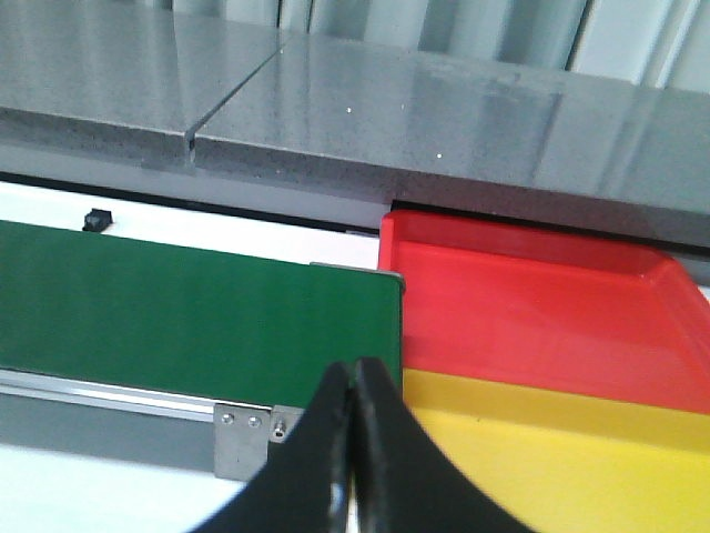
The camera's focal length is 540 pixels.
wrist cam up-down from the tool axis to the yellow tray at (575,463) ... 21cm down.
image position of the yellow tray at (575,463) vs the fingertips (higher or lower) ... Lower.
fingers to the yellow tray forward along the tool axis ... 22cm.
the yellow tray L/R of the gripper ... Right.
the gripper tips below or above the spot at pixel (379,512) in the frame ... Above.
